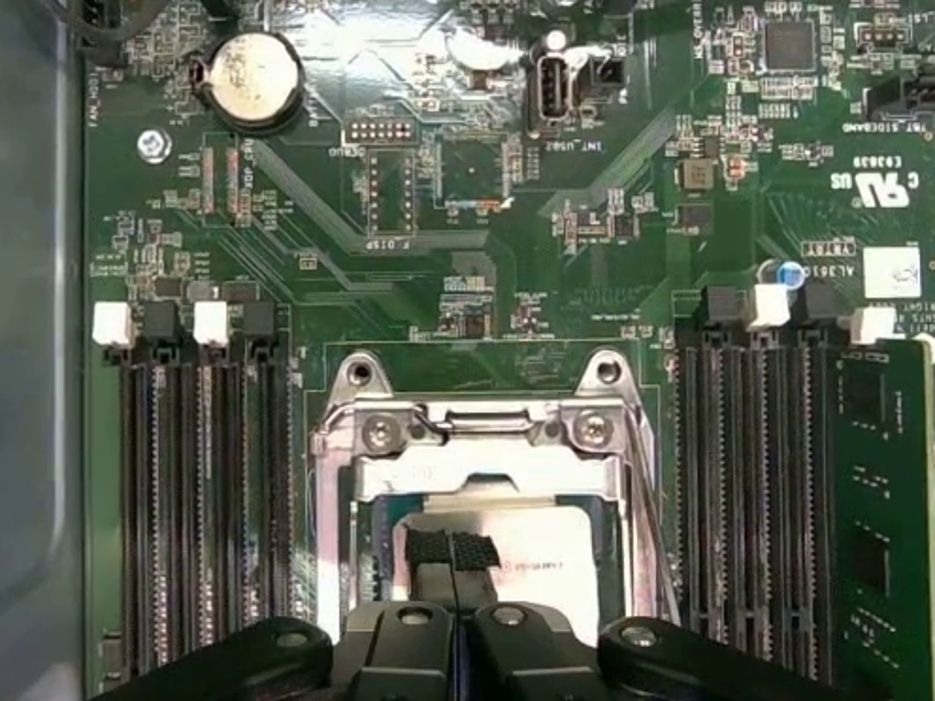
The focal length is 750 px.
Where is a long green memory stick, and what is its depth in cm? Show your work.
Location: (888, 541)
Endpoints: (885, 343), (885, 686)
Apparent span = 686 - 343 = 343 px
Real span ≈ 6.9 cm
Depth = focal length · real span / apparent span = 750 · 6.9 / 343 = 15.1 cm
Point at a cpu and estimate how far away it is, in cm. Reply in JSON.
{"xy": [538, 566], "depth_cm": 16.1}
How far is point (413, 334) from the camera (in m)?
0.172
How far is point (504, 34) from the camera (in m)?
0.175
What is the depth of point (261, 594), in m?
0.168
